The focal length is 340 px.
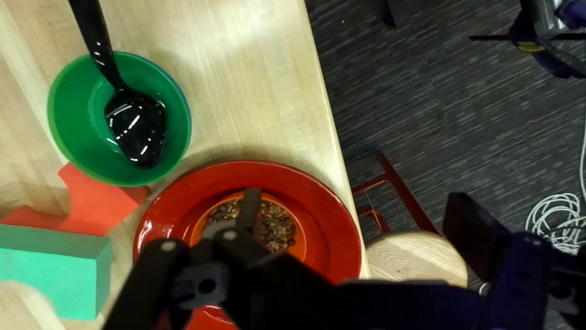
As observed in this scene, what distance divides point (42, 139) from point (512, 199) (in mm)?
1811

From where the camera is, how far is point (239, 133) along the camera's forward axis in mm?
355

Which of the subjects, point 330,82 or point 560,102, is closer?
point 330,82

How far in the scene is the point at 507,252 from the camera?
0.338 ft

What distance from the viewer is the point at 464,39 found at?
1.328 m

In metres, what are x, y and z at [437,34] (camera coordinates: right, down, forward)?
(0.561, -0.510, 1.310)

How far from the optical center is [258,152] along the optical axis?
363 millimetres

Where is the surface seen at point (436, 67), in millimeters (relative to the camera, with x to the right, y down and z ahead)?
(577, -395, 1356)

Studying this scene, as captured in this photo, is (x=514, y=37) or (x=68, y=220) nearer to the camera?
(x=68, y=220)

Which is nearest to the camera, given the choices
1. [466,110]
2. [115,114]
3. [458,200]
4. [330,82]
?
[458,200]

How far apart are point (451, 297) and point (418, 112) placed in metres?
1.433

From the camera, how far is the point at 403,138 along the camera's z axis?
1.445 metres

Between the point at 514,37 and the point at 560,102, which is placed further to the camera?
the point at 560,102

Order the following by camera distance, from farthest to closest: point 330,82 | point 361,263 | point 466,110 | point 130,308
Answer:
point 466,110, point 330,82, point 361,263, point 130,308

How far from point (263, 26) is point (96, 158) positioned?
195 millimetres

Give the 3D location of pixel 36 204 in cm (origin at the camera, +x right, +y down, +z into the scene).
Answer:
(-28.0, 4.3, 36.7)

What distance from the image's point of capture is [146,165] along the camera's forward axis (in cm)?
31.5

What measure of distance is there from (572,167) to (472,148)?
0.499 meters

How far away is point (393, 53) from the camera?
132.2cm

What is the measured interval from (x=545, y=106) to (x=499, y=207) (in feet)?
1.613

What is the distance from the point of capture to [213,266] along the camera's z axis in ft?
0.358

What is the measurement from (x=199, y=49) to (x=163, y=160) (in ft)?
0.368

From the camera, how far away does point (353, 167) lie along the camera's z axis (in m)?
1.466
